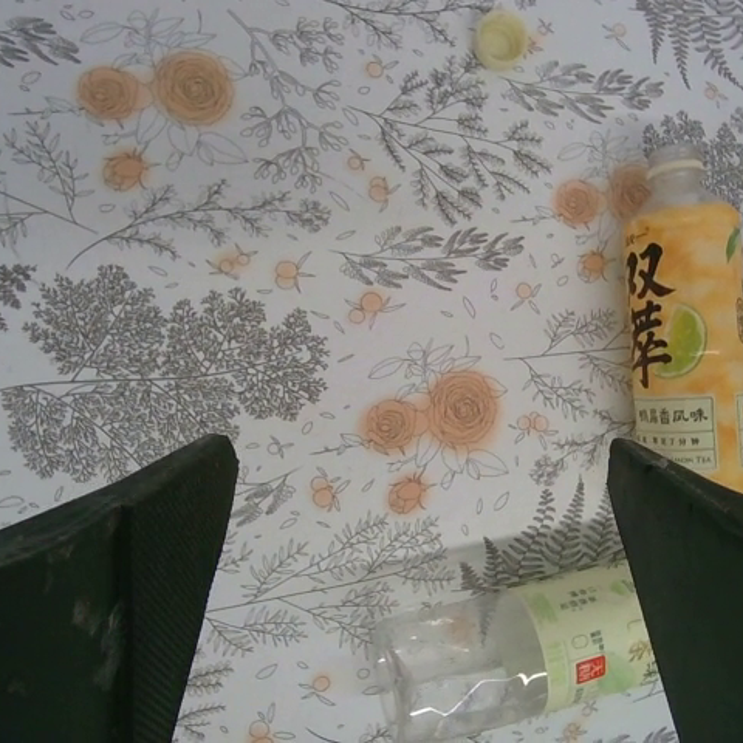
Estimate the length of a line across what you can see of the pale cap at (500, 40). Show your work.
Actual size ≈ 3.2 cm
Edge pixels: (475, 40), (530, 40)
Size in pixels = 530 − 475 = 55 px
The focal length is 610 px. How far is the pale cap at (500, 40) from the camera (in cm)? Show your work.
Depth = focal length × actual size ÷ size in pixels = 610 × 3.2 ÷ 55 = 35.5 cm
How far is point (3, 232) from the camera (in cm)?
28.8
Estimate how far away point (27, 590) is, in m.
0.071
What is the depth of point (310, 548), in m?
0.318
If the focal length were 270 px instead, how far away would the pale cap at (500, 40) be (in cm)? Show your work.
Depth = focal length × actual size ÷ size in pixels = 270 × 3.2 ÷ 55 = 15.7 cm
